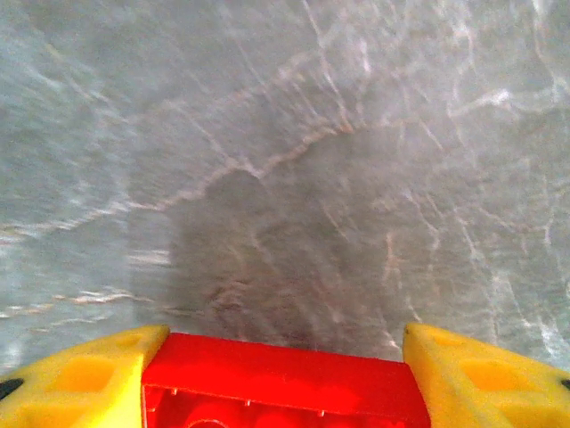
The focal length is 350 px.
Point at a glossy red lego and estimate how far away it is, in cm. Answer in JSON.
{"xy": [202, 382], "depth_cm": 7.7}
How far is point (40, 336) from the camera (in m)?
0.108
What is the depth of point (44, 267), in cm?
10.2
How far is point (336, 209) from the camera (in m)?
0.092
